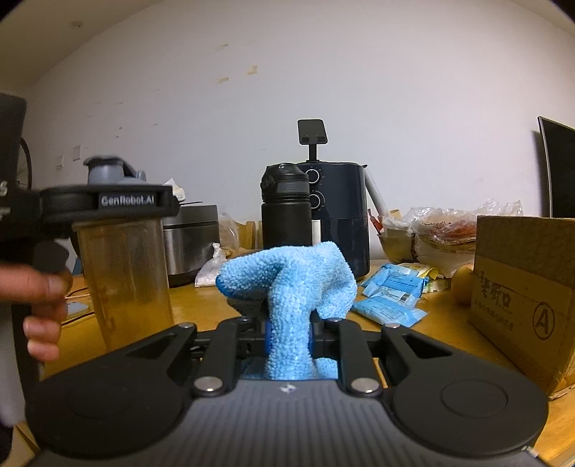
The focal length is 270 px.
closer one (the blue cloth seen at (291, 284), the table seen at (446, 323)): The blue cloth.
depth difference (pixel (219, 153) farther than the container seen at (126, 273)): 89.8 centimeters.
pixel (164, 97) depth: 109.8 centimeters.
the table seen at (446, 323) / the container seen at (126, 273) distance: 42.3 centimeters.
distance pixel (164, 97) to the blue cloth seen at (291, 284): 138.5 centimeters.
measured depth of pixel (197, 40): 103.5 centimeters.
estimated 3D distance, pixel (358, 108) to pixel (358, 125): 7.9 centimeters.
